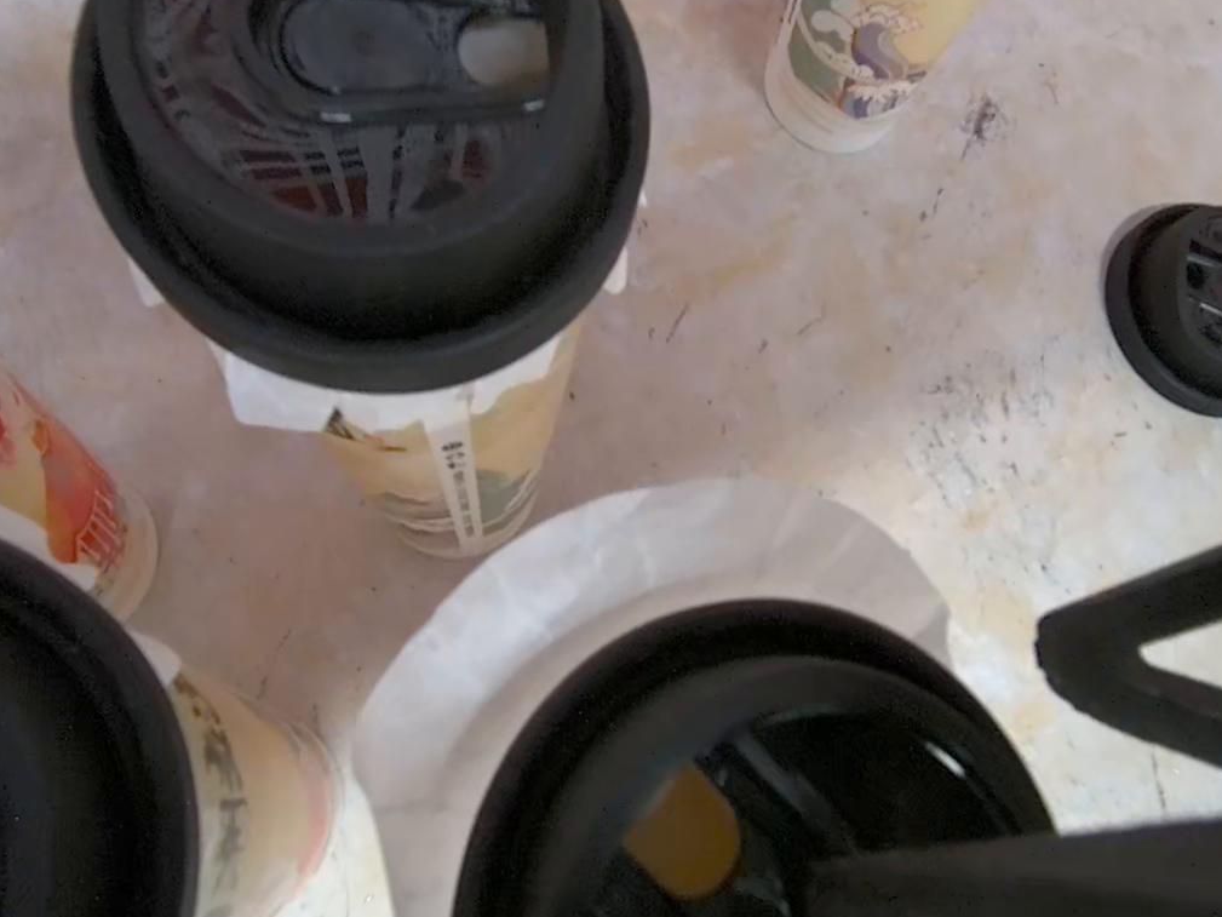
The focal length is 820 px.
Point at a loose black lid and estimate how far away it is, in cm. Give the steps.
Position in the image: (1211, 311)
Opposite edges: (1211, 205), (1211, 417)
Span in the image = 417 - 205 = 212 px
Physical span ≈ 8.4 cm
Distance = focal length · physical span / span in the image = 820 · 8.4 / 212 = 32.5 cm
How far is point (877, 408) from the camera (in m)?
0.325
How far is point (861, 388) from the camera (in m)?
0.326
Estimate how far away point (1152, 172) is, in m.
0.367
